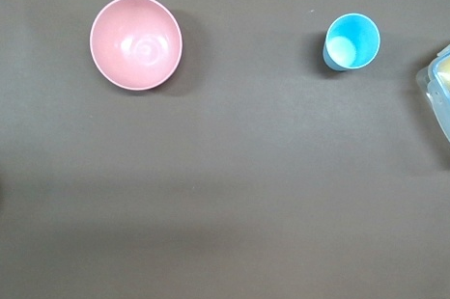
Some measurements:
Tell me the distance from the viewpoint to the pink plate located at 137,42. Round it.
0.58 m

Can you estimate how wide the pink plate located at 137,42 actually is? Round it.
0.13 m

